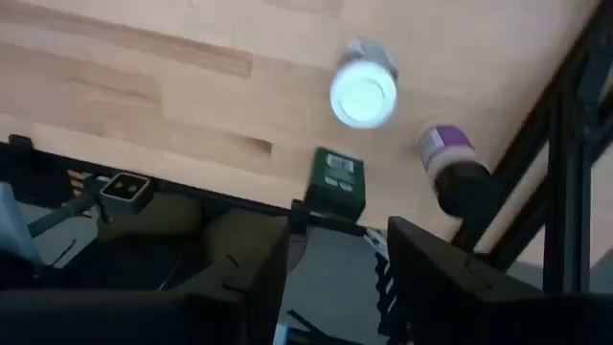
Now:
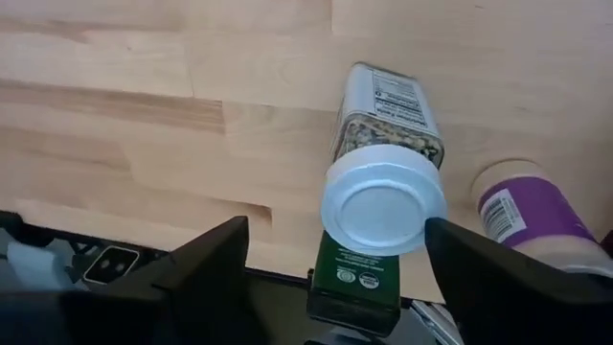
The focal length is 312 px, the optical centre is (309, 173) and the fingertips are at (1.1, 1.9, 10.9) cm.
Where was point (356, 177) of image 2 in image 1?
[354, 72]
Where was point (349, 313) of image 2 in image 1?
[332, 203]
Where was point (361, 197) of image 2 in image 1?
[355, 86]
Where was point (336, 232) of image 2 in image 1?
[338, 109]
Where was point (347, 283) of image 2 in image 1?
[332, 185]
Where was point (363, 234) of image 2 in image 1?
[352, 109]
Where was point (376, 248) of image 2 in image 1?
[357, 121]
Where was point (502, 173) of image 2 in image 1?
[433, 123]
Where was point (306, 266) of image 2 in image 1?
[290, 198]
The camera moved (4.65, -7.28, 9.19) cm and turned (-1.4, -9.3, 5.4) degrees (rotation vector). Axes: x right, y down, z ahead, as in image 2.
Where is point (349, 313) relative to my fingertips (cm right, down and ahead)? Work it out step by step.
Same point in image 1: (332, 203)
Lens distortion: small
With the camera's turn undone = (332, 203) rotated by (1.4, 9.3, -5.4) degrees = (386, 191)
Parallax in y = 191 - 313 = -122 px
Pixels from centre = 191 - 173 = 18 px
Depth = (focal length * move down - pixels from centre * move ahead) / parallax = (312 * (-7.28) - 18 * 9.19) / (-122) = (-2271.36 - 165.42) / (-122) = -2436.78 / (-122) = 20.0 cm
Right of the camera = (x - centre x) * depth / focal length = (349 - 309) * 20.0 / 312 = 2.6 cm
Down from the camera = (y - centre y) * depth / focal length = (313 - 173) * 20.0 / 312 = 9.0 cm
Offset = (right, down, depth) - fingertips = (2.6, 9.0, 20.0) - (1.1, 1.9, 10.9) = (1.5, 7.1, 9.1) cm
Between the fingers? no
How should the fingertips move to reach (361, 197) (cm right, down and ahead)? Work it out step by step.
Same point in image 1: (355, 86)
Lens distortion: small
With the camera's turn undone = (355, 86) rotated by (1.4, 9.3, -5.4) degrees = (400, 68)
Parallax in y = 68 - 197 = -129 px
Pixels from centre = 68 - 173 = -105 px
Depth = (focal length * move down - pixels from centre * move ahead) / parallax = (312 * (-7.28) - (-105) * 9.19) / (-129) = (-2271.36 - (-964.95)) / (-129) = -1306.41 / (-129) = 10.1 cm
Right of the camera = (x - centre x) * depth / focal length = (361 - 309) * 10.1 / 312 = 1.7 cm
Down from the camera = (y - centre y) * depth / focal length = (197 - 173) * 10.1 / 312 = 0.8 cm
Offset = (right, down, depth) - fingertips = (1.7, 0.8, 10.1) - (1.1, 1.9, 10.9) = (0.6, -1.1, -0.8) cm
Between the fingers? maybe
